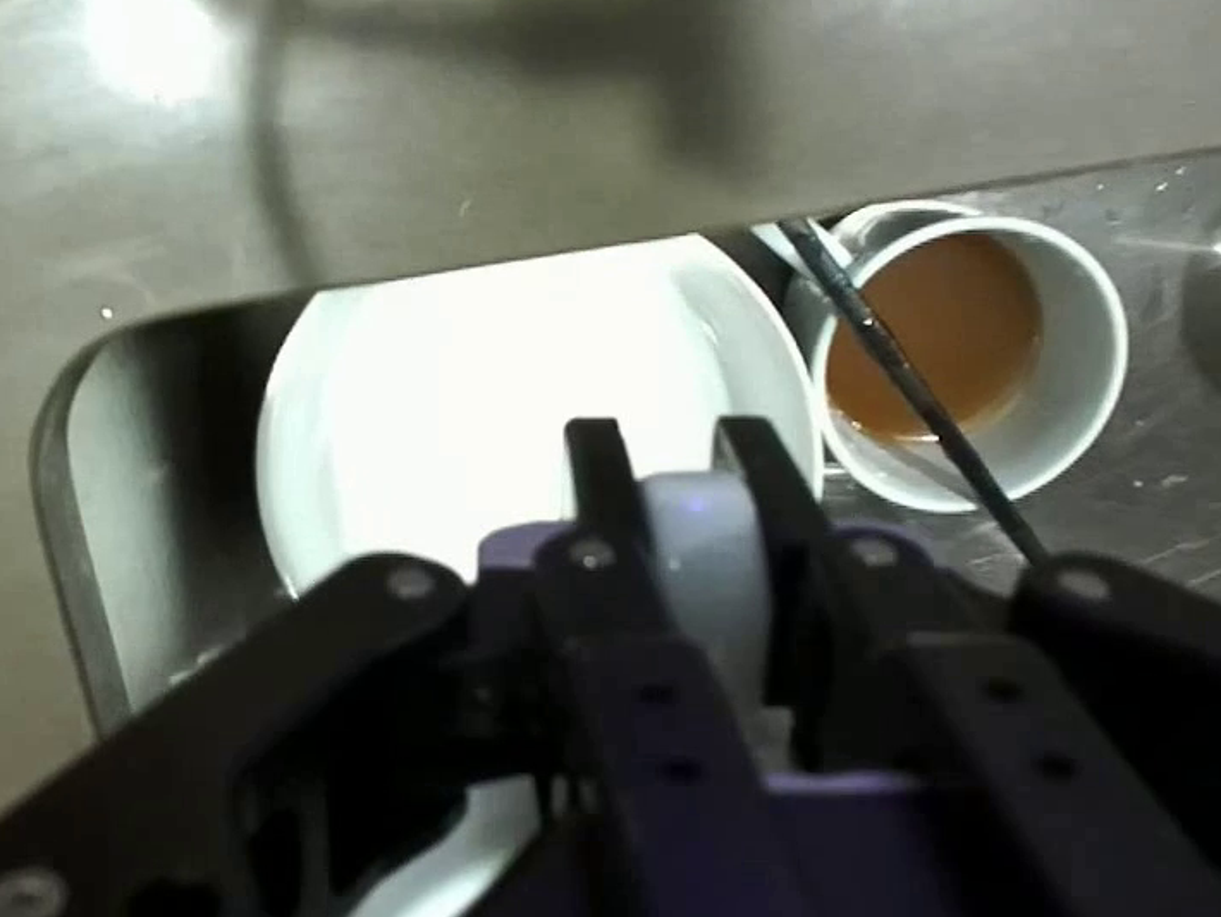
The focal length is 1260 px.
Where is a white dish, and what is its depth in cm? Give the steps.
Location: (506, 405)
Opposite edges: (257, 457), (803, 368)
Size in pixels = √((803 - 257)² + (457 - 368)²) = 553 px
True size ≈ 15.7 cm
Distance = focal length · true size / size in pixels = 1260 · 15.7 / 553 = 35.8 cm
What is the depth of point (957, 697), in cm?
9.6
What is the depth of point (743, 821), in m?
0.082
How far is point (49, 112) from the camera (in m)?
0.226
